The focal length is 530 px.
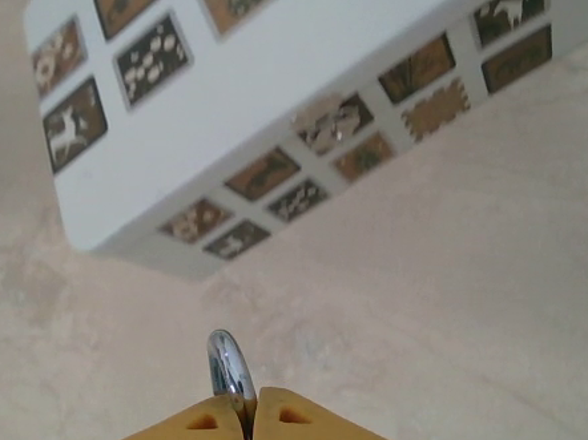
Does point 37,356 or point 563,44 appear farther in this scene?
point 37,356

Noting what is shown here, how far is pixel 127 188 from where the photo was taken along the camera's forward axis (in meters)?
0.216

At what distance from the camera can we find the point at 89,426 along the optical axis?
0.294 metres

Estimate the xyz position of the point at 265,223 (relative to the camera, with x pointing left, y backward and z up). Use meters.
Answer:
(0.015, -0.263, -0.002)

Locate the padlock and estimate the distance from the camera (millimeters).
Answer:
[228,374], 93 millimeters

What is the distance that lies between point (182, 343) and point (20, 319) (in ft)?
0.473

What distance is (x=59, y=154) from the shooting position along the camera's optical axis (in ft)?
0.800

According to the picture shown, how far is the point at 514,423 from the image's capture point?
20.7 cm

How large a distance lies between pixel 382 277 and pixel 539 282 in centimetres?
6.4

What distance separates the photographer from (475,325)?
22.3cm

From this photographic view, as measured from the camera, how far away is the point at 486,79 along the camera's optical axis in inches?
9.20

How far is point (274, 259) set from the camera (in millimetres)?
273

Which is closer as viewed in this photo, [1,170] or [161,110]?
[161,110]

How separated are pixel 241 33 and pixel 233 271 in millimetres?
126

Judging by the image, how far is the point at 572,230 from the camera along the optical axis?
0.716 ft

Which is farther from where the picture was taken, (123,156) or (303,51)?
(123,156)

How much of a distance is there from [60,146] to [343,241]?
0.476ft

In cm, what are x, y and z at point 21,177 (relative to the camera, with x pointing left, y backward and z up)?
(21.3, -39.2, 3.3)
